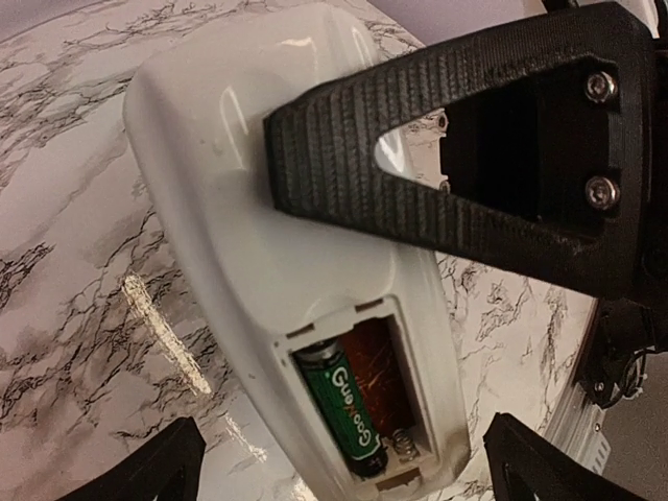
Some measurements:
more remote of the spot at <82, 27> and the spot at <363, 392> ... the spot at <82, 27>
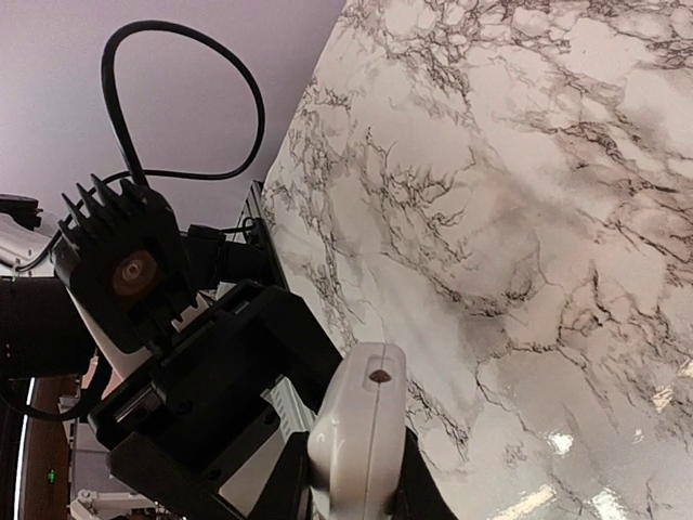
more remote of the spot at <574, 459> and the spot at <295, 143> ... the spot at <295, 143>
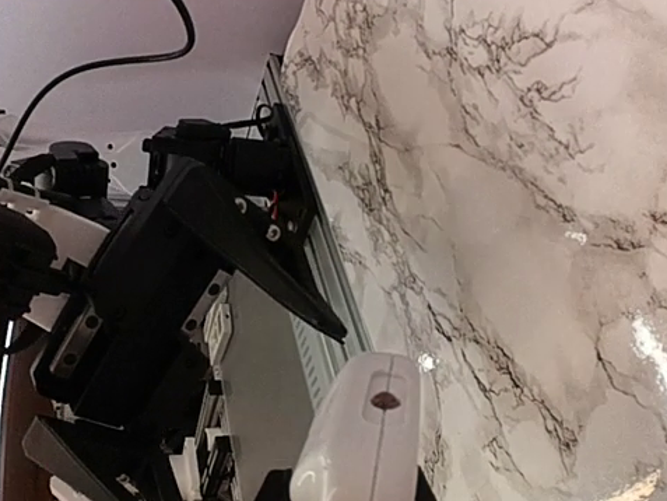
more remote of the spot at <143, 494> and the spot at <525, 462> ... the spot at <525, 462>
